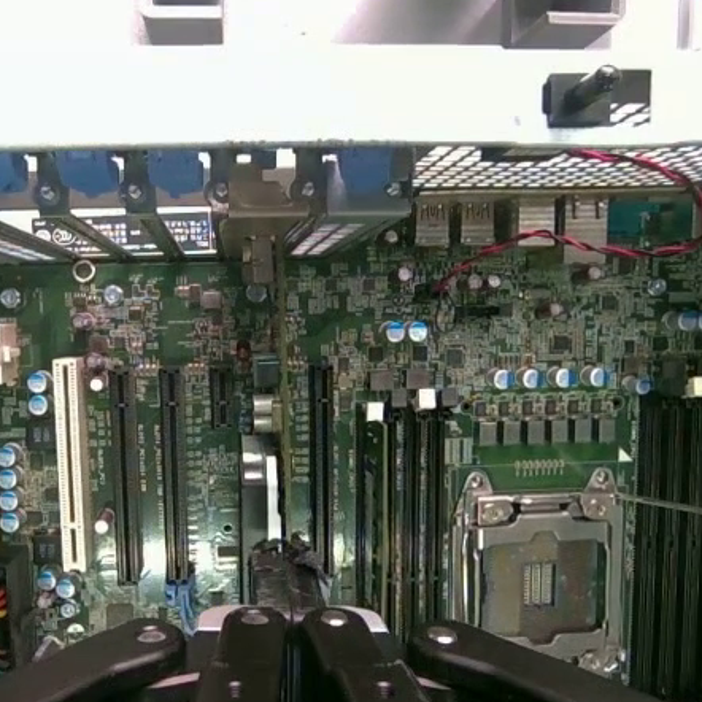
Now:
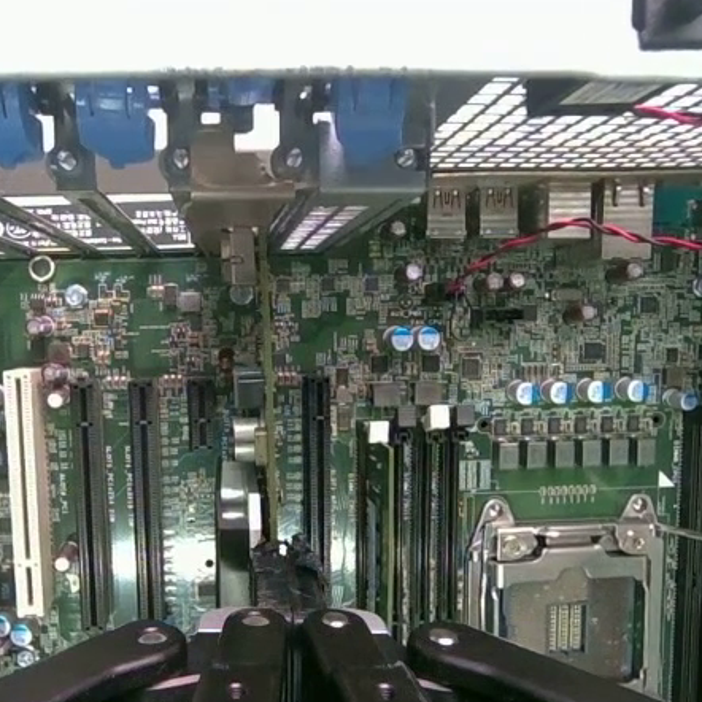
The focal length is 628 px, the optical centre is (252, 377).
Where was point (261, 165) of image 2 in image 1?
[282, 191]
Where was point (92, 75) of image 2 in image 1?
[171, 146]
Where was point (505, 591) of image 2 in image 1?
[485, 552]
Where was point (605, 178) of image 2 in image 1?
[566, 195]
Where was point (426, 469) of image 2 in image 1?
[416, 445]
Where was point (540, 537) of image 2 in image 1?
[515, 504]
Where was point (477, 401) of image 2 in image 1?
[460, 386]
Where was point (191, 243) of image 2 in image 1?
[213, 249]
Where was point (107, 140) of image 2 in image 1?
[168, 178]
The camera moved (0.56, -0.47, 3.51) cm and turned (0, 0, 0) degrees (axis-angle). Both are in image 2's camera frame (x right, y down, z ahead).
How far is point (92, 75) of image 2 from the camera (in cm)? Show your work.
In image 1: (171, 146)
Lens distortion: small
Corrected for the turn = (171, 146) rotated by (0, 0, 0) degrees = (171, 146)
Shift in x = 171 − 92 = 79 px
Pixels from centre = 171 − 252 = -81 px
Depth = (focal length × move right − pixels from centre × move ahead) ÷ shift = (628 × 0.56 − (-81) × 3.51) ÷ 79 = (351.68 − (-284.31)) ÷ 79 = 635.99 ÷ 79 = 8.1 cm
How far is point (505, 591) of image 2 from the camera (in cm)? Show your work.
In image 1: (485, 552)
Lens distortion: small
Corrected for the turn = (485, 552) rotated by (0, 0, 0) degrees = (485, 552)
Shift in y = 552 − 591 = -39 px
Pixels from centre = 552 − 377 = 175 px
Depth = (focal length × move down − pixels from centre × move ahead) ÷ shift = (628 × (-0.47) − 175 × 3.51) ÷ (-39) = (-295.16 − 614.25) ÷ (-39) = -909.41 ÷ (-39) = 23.3 cm
